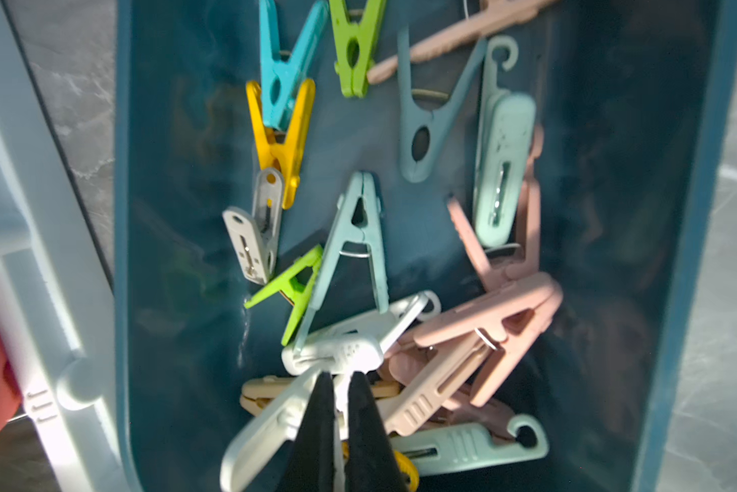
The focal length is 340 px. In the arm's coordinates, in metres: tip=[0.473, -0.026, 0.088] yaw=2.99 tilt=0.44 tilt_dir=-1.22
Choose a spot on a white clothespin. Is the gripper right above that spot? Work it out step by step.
White clothespin: pixel (265, 432)
Spot straight below the gripper: (371, 311)
Error right in the image ≈ -0.032 m
Error up in the image ≈ -0.030 m
Image right, in the arm's axes = (cos(yaw), sin(yaw)) = (cos(2.99), sin(2.99)) = (-0.989, 0.151)
Image up, in the arm's axes = (-sin(yaw), cos(yaw)) = (-0.151, -0.989)
Move = error right · image right + error up · image up = -0.032 · (-0.989, 0.151) + (-0.030) · (-0.151, -0.989) = (0.036, 0.025) m
New position = tip + move = (0.473, -0.026) + (0.036, 0.025) = (0.509, -0.001) m
Distance to move = √(0.036² + 0.025²) = 0.044 m
Lined up (within 0.02 m)? 0.044 ≥ 0.02, so no
